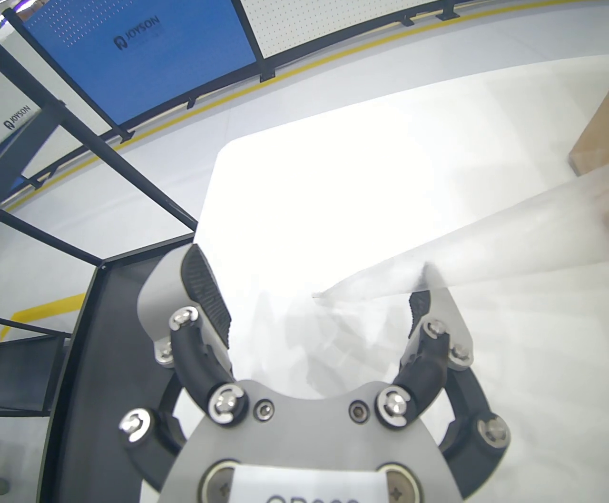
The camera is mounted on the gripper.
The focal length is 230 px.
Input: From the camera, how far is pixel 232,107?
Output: 170.7 centimetres.
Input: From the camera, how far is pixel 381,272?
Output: 18.2 centimetres.
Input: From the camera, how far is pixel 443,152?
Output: 22.5 centimetres.
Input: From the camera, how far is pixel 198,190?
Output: 133.6 centimetres.
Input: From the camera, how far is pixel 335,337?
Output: 17.3 centimetres.
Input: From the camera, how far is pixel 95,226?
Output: 145.3 centimetres.
